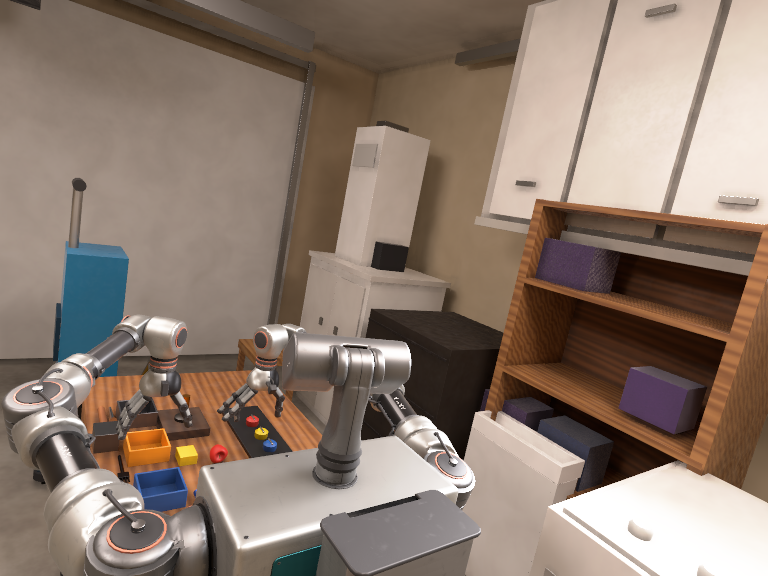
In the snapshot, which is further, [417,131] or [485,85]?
[417,131]

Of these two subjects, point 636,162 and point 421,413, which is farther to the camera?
point 421,413

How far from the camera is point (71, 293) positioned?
2.25m

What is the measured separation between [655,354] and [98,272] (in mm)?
2707

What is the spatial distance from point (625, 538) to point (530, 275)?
1291 millimetres

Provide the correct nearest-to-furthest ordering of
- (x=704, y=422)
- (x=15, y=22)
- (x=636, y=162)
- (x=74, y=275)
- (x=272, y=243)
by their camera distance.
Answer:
(x=704, y=422) < (x=636, y=162) < (x=74, y=275) < (x=15, y=22) < (x=272, y=243)

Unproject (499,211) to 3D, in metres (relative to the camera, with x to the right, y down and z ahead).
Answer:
(0.653, -0.432, 2.638)

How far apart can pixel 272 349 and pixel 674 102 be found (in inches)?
74.03

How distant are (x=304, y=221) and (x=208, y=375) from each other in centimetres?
287.2

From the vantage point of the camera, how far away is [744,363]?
1.56 metres

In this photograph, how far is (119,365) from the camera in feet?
12.68

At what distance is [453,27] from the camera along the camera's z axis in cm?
328.9

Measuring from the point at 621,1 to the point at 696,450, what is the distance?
1941 mm

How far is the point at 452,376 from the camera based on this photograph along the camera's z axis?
237.3 cm

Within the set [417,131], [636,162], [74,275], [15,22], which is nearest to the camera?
[636,162]

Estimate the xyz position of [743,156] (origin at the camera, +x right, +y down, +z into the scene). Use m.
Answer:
(1.324, -0.484, 1.718)

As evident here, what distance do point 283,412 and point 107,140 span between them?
9.645 ft

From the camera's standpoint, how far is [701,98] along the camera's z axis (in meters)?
1.87

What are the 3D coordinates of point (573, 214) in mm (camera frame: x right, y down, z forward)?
(919, -356, 2263)

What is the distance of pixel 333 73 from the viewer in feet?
14.76

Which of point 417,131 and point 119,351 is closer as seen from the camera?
point 119,351

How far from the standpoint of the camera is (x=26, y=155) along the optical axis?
130.97 inches

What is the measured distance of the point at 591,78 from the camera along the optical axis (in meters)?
2.24
